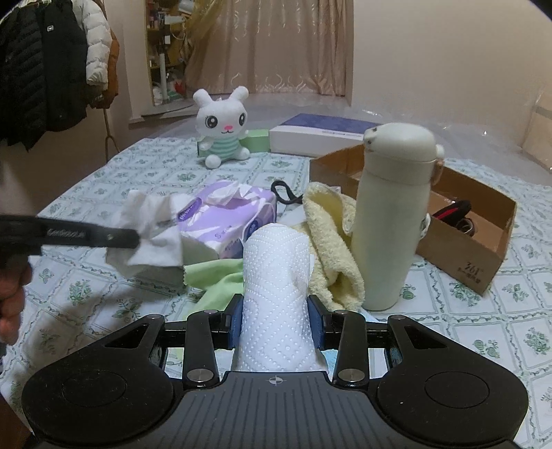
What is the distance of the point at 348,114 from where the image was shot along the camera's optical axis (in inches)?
40.52

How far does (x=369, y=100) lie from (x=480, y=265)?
1.231 m

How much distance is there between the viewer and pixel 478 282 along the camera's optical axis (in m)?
0.243

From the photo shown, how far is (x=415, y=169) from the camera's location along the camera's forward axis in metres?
0.165

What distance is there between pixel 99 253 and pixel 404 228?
1.307 ft

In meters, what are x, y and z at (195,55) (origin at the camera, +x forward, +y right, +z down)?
(1.741, -0.683, -1.577)

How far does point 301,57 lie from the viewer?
5.472ft

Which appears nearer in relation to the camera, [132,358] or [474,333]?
[132,358]

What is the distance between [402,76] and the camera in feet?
3.391

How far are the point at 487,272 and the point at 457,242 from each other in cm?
5.6

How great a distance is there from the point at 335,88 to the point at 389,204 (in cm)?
192.7

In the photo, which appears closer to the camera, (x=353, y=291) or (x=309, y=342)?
(x=309, y=342)

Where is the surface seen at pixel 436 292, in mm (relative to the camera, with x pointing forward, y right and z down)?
(259, 192, 63)

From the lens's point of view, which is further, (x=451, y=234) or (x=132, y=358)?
(x=451, y=234)

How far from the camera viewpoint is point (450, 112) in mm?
1059

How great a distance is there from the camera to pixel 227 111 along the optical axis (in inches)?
19.73

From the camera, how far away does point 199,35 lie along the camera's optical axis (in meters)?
1.321
